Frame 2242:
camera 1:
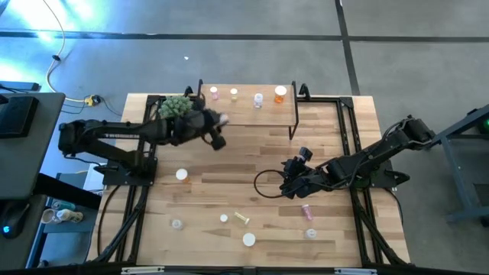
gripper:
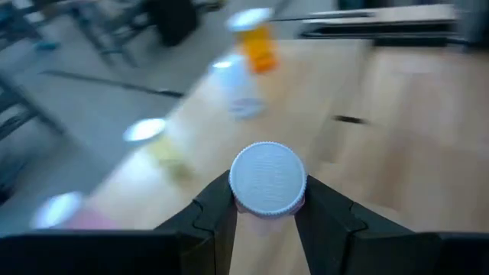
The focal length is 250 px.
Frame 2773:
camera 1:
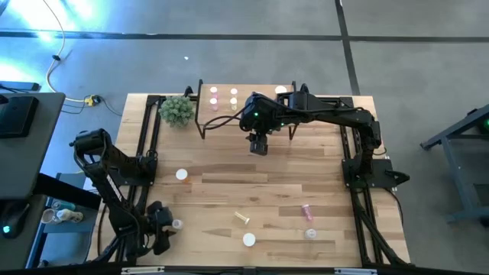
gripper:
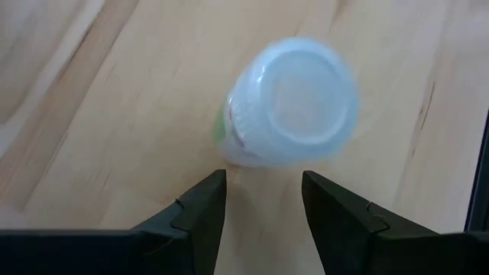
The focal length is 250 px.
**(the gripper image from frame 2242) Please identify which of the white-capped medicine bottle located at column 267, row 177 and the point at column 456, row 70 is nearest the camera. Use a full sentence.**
Measured from the camera, the closer of the white-capped medicine bottle located at column 267, row 177 and the point at column 456, row 70 is the white-capped medicine bottle located at column 267, row 177.

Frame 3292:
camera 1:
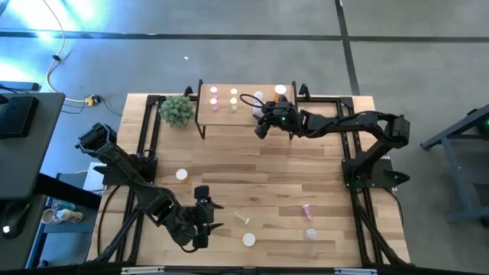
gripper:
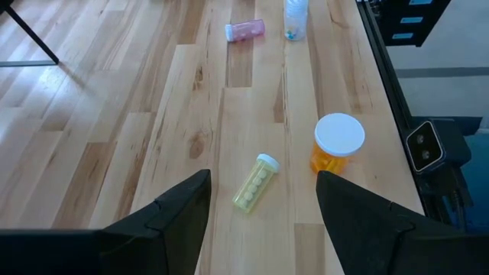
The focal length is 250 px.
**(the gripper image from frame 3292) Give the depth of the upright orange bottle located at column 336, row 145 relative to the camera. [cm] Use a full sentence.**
From where the picture was taken, the upright orange bottle located at column 336, row 145 is about 22.7 centimeters away.

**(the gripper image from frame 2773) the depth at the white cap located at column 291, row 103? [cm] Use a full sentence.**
The range from the camera to the white cap located at column 291, row 103 is 5.8 centimeters.

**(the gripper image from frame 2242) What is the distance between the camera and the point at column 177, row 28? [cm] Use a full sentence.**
The distance from the camera to the point at column 177, row 28 is 311.5 centimeters.

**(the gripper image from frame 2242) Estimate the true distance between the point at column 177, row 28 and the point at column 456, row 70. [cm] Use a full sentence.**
The point at column 177, row 28 and the point at column 456, row 70 are 322.6 centimeters apart.

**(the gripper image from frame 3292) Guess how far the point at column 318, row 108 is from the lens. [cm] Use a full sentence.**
The camera's distance to the point at column 318, row 108 comes out to 32.9 centimeters.

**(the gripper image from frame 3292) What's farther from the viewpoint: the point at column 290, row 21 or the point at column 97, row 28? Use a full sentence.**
Between the point at column 290, row 21 and the point at column 97, row 28, the one lying at greater depth is the point at column 97, row 28.

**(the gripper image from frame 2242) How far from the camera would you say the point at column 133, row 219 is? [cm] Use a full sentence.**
Relative to the camera, the point at column 133, row 219 sits at a depth of 21.7 centimeters.

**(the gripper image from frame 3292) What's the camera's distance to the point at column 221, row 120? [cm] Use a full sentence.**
The depth of the point at column 221, row 120 is 33.2 centimeters.

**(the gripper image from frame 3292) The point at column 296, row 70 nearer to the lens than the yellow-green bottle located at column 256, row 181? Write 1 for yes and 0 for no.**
0

